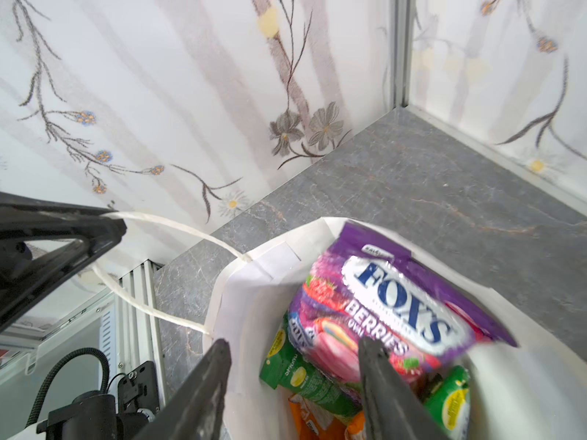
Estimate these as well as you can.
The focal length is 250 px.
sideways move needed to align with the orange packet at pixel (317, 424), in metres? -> That's 0.030 metres to the right.
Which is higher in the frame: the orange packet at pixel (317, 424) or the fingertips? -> In the frame, the fingertips appear higher than the orange packet at pixel (317, 424).
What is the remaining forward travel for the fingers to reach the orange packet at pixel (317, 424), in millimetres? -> Around 83 millimetres to go.
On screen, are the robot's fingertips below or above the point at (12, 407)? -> The robot's fingertips appear above the point at (12, 407) in the photo.
